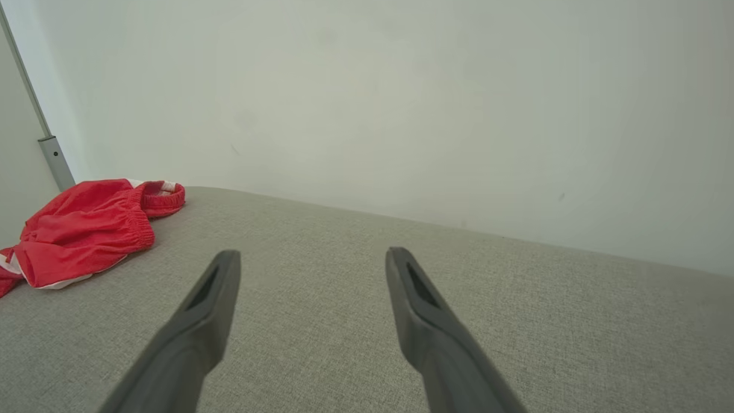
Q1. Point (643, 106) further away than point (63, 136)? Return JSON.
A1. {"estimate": false}

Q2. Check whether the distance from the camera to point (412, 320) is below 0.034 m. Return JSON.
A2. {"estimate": false}

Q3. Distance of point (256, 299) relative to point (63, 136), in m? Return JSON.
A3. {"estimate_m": 0.993}

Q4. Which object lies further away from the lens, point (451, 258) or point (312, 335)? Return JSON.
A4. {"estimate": "point (451, 258)"}

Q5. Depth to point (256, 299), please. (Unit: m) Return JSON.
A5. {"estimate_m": 0.279}

